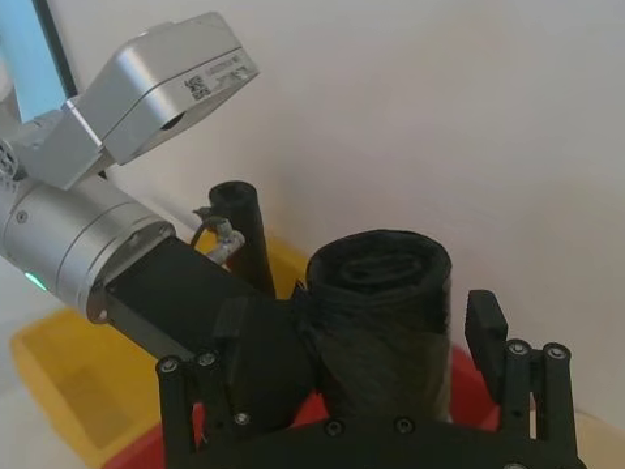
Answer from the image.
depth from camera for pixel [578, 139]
~25.9 centimetres
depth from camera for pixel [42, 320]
~46.7 centimetres
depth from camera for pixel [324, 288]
~16.9 centimetres
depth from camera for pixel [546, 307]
~32.1 centimetres
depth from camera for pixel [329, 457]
~10.9 centimetres
